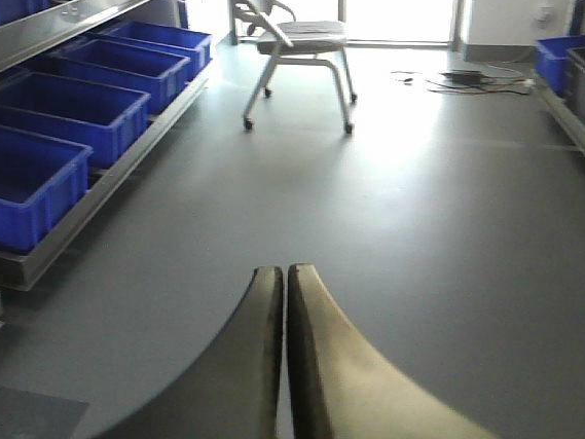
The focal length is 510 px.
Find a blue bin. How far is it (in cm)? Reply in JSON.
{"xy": [119, 61], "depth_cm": 238.6}
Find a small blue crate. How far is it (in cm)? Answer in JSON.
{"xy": [19, 179], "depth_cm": 162.2}
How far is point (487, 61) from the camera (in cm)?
356.4
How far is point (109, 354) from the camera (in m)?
1.314
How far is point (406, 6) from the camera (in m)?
4.009
